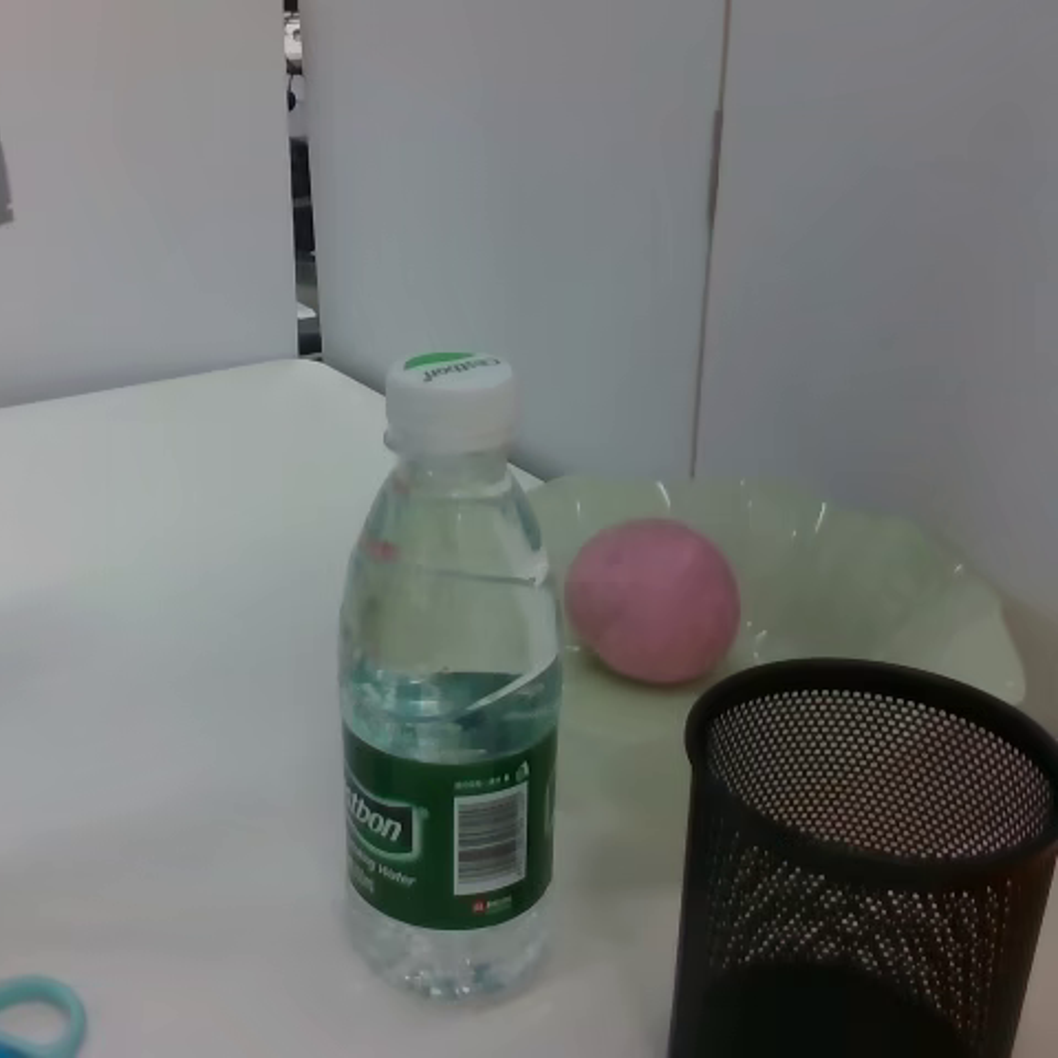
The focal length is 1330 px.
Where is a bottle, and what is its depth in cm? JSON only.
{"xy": [448, 629], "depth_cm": 33.4}
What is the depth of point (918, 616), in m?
0.50
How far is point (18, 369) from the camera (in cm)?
88.1
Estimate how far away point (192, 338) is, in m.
0.92
